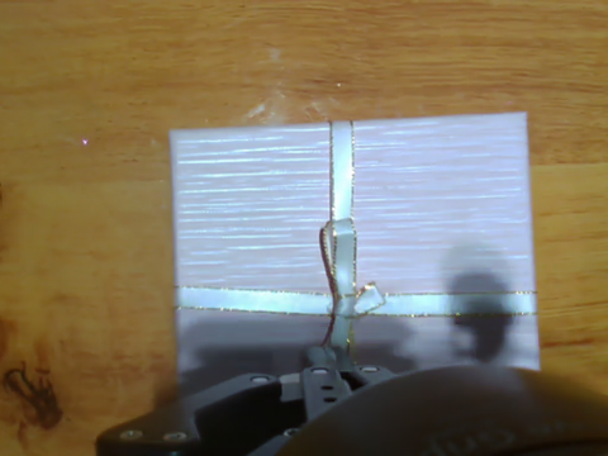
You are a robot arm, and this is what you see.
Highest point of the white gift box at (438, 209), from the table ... 3.4 centimeters.
